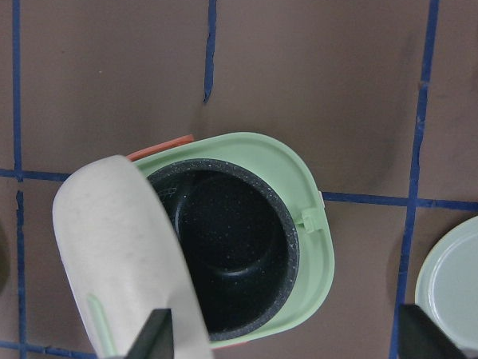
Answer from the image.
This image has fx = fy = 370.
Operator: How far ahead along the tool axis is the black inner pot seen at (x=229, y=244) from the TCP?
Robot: around 22.6 cm
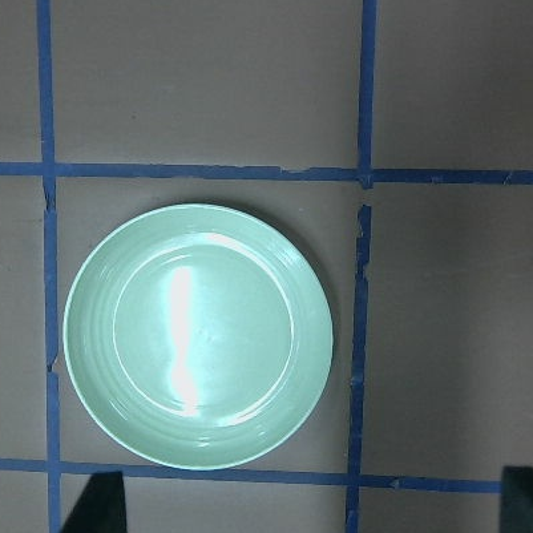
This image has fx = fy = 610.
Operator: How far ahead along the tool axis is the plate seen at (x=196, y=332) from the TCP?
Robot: around 32.0 cm
